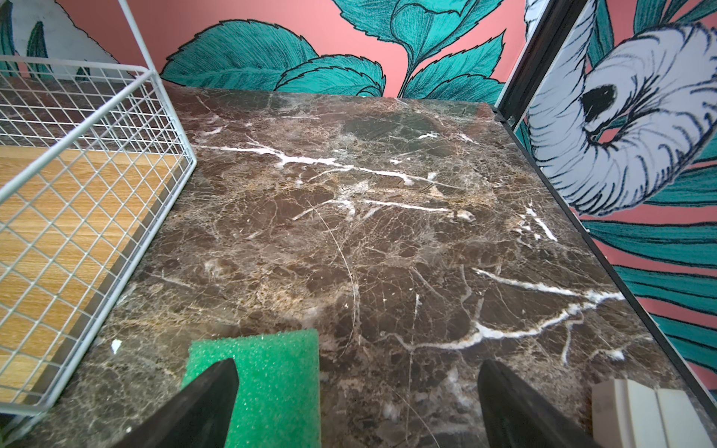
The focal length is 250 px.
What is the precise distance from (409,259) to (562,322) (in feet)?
0.386

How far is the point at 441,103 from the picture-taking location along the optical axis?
37.4cm

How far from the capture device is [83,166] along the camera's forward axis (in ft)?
0.735

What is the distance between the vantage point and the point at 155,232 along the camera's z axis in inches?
7.79

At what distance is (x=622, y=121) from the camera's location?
0.279 m

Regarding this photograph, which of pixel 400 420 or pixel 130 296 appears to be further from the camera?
pixel 130 296

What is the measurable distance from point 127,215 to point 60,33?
14.20 inches

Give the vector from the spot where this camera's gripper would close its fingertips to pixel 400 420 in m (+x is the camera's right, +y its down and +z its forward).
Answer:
(0.026, 0.050, 0.047)

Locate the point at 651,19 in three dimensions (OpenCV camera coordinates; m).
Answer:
(0.300, -0.199, 0.254)

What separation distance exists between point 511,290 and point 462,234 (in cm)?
5.7

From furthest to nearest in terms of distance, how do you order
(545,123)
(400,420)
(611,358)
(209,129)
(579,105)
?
(545,123) → (579,105) → (209,129) → (611,358) → (400,420)

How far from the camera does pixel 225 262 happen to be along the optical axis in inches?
7.58

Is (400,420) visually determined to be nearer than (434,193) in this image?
Yes

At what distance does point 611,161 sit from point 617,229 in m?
0.074

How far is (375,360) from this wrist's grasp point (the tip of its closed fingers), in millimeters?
71

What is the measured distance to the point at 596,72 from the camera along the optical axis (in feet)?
1.009

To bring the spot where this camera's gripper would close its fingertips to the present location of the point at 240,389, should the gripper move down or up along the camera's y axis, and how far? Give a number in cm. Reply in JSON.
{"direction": "down", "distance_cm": 2.6}

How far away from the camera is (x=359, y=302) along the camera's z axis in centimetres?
18.2

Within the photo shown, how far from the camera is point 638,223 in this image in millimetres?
261

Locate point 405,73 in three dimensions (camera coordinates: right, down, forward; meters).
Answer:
(0.080, -0.229, 0.394)

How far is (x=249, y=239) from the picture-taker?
207 millimetres

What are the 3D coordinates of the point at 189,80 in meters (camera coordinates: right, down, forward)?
(-0.256, -0.217, 0.389)

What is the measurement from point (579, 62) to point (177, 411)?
49.9 centimetres

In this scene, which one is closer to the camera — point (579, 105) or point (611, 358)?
point (611, 358)

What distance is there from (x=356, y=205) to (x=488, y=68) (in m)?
0.336

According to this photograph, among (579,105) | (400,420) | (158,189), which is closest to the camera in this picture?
(400,420)

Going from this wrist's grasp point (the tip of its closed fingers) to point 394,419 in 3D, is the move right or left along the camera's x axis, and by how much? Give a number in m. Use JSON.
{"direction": "right", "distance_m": 0.022}
